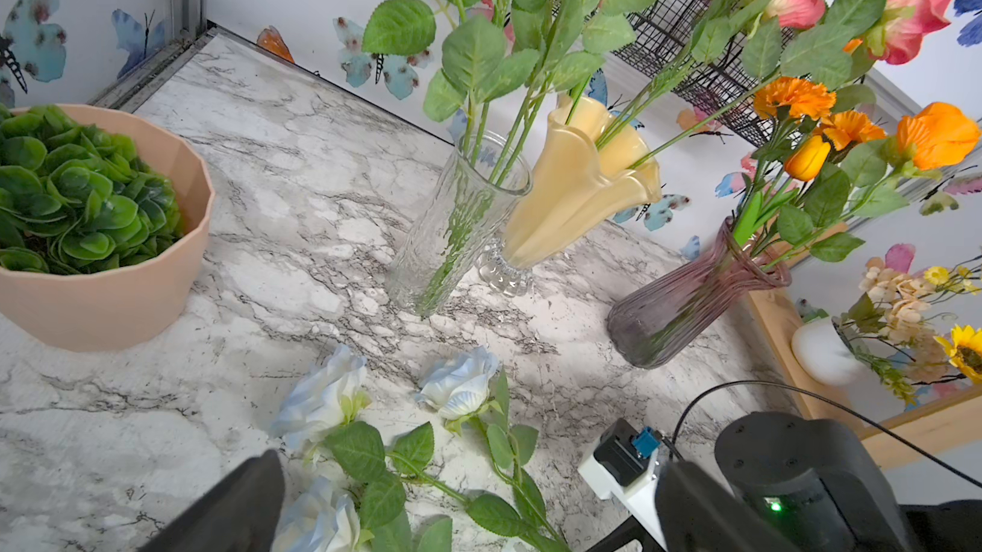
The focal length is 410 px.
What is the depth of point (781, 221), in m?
0.473
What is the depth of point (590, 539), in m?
0.403
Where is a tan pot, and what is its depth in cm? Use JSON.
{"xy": [107, 310], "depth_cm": 26.2}
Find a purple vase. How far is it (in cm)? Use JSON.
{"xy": [669, 310], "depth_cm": 51.1}
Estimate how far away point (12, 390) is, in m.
0.273
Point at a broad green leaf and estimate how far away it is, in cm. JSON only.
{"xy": [830, 250], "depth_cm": 46.8}
